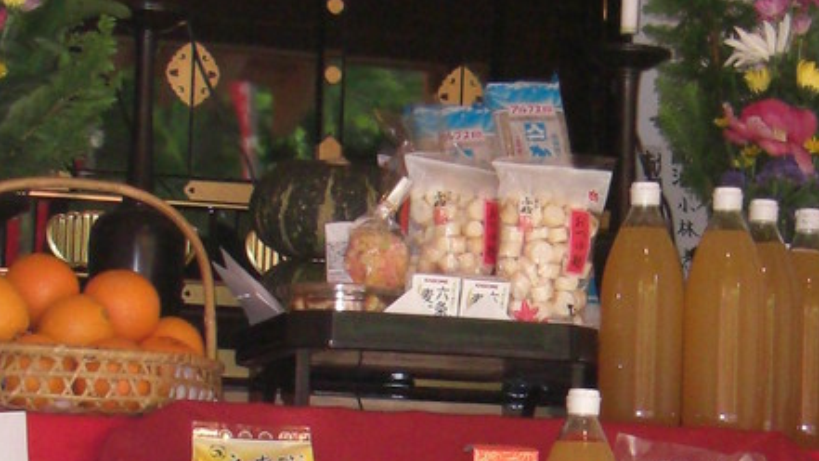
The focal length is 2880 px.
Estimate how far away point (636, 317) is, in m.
3.282
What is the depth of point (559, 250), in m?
3.440
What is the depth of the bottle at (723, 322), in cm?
331.7
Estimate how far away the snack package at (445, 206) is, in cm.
348.1
